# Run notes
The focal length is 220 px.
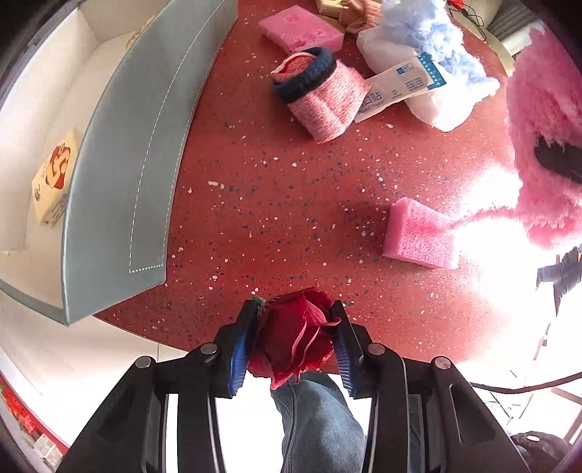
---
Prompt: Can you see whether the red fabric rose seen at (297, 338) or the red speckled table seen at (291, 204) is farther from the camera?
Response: The red speckled table.

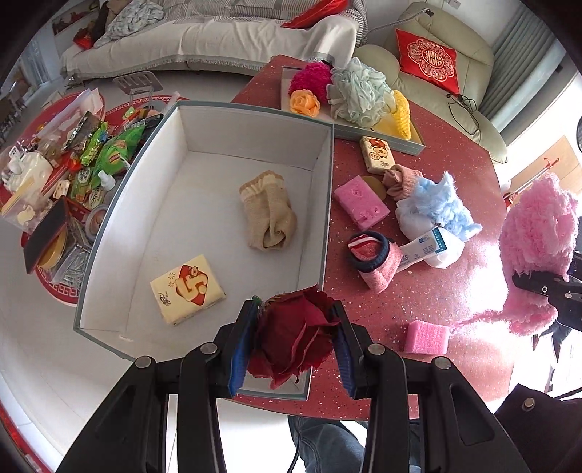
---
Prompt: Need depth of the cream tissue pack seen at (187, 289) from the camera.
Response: 218 mm.

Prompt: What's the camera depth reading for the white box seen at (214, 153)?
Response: 310 mm.

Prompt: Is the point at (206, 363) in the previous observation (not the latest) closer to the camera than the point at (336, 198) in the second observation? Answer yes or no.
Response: Yes.

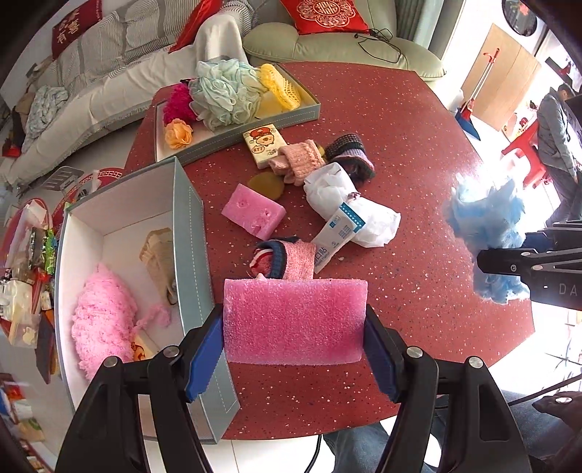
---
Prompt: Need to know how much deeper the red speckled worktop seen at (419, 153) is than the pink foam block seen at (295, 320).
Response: 240 mm.

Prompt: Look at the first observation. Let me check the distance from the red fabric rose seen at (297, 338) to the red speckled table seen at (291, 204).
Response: 97 mm.

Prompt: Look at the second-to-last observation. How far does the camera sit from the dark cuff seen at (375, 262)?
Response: 246 mm.

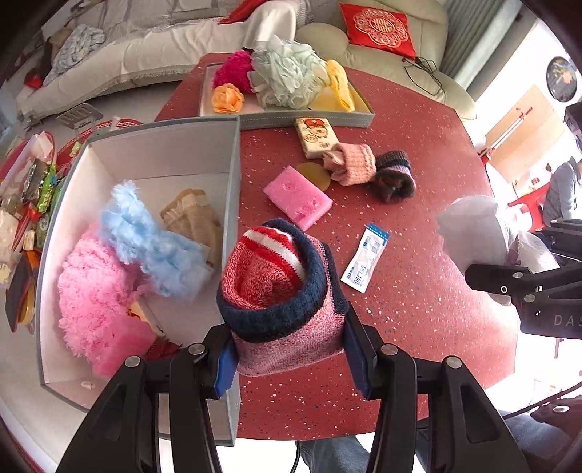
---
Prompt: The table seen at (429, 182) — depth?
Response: 341 mm.

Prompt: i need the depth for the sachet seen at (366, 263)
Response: 269 mm.

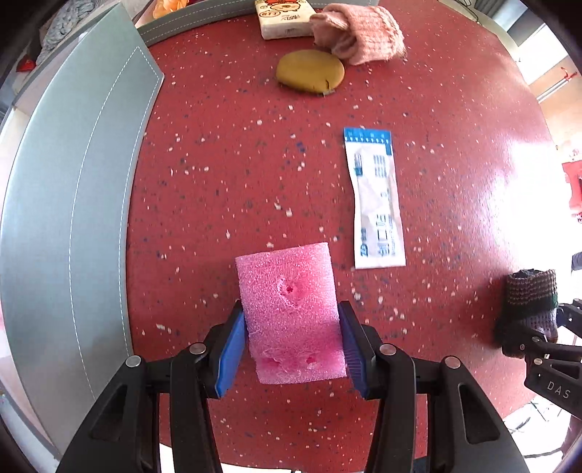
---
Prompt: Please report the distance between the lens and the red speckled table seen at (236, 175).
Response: 125 mm.

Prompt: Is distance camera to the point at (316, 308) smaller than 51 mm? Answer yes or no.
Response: No.

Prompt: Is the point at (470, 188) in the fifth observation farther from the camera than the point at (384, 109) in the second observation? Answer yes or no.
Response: No.

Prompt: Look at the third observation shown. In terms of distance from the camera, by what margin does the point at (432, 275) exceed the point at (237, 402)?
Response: 57 mm.

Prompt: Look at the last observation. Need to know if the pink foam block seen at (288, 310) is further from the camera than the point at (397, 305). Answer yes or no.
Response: No.

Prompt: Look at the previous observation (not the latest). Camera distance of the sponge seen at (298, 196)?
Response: 257 mm.

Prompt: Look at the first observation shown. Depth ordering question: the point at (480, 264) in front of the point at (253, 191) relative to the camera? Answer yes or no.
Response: No.

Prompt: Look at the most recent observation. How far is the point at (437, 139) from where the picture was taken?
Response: 130 mm.

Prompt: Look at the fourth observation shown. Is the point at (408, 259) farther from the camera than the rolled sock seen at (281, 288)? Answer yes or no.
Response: Yes.

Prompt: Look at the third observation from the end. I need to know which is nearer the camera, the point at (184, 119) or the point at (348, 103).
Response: The point at (184, 119).

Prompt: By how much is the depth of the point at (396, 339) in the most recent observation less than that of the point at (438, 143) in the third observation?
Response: 229 mm.

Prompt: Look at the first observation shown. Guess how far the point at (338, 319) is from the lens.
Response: 96 mm.

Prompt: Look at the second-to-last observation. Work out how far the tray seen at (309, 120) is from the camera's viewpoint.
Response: 308 mm.

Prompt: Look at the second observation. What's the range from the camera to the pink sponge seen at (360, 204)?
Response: 294 mm.

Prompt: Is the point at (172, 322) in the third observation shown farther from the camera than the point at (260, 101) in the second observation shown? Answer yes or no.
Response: No.

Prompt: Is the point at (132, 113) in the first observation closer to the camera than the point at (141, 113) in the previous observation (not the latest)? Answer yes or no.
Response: Yes.

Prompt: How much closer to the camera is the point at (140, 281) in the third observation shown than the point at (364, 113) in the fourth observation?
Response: 58 mm.

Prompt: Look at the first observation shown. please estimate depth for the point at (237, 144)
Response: 148 mm.

